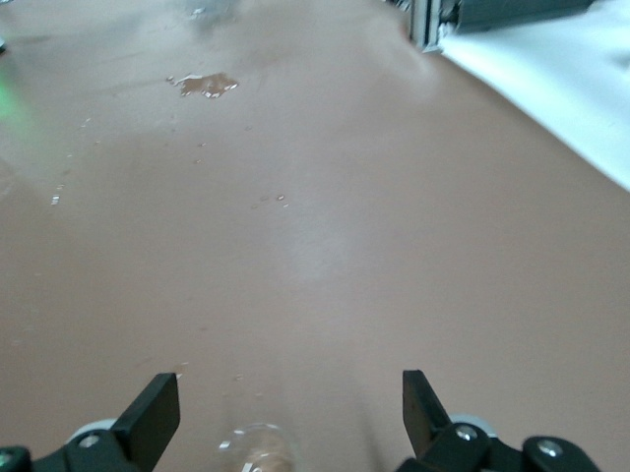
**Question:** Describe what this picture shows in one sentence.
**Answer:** Two black gripper fingers reach in over a smooth brownish surface with drops of liquid on it, with a clear rounded shape at the bottom and a metal and black frame at the top right.

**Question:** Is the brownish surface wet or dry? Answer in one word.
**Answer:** Wet

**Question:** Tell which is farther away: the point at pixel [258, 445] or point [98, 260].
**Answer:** Point [98, 260].

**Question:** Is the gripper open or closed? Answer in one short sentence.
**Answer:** The gripper is open.

